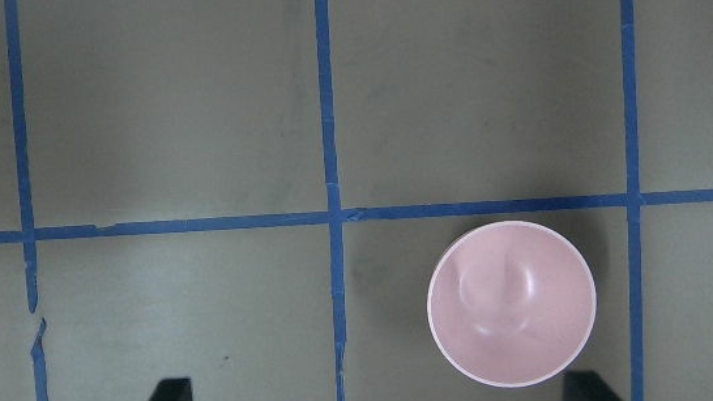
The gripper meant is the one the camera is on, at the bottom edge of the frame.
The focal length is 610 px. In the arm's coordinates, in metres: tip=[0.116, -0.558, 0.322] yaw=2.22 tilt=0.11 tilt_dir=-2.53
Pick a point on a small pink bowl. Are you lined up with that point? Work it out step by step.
Small pink bowl: at (512, 303)
Spot straight below the gripper: (347, 245)
Gap right in the image: about 0.129 m
Gap up in the image: about -0.049 m
Image right, in the arm's axes = (cos(yaw), sin(yaw)) = (cos(2.22), sin(2.22)) = (-0.605, 0.797)
Image up, in the arm's axes = (-sin(yaw), cos(yaw)) = (-0.797, -0.605)
Move = gap right * image right + gap up * image up = 0.129 * (-0.605, 0.797) + (-0.049) * (-0.797, -0.605) = (-0.039, 0.132) m
Goal = tip + move = (0.116, -0.558) + (-0.039, 0.132) = (0.077, -0.426) m
Length of the move = sqrt((-0.039)^2 + 0.132^2) = 0.138 m
Lined up (within 0.02 m)? 0.138 >= 0.02, so no
